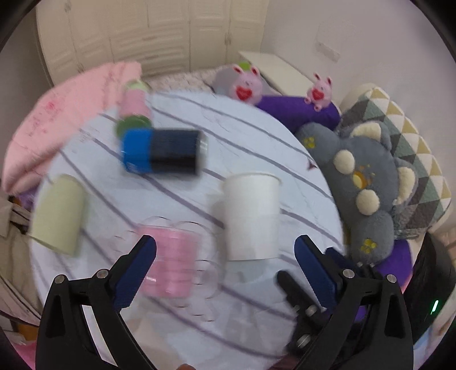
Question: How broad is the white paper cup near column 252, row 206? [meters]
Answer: The white paper cup near column 252, row 206: about 0.06 m.

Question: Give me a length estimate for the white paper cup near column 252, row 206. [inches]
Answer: 3 in or so.

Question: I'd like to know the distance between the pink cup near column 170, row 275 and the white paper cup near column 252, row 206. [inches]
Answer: The distance is about 4 in.

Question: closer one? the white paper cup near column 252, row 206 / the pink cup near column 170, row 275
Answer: The closer one is the pink cup.

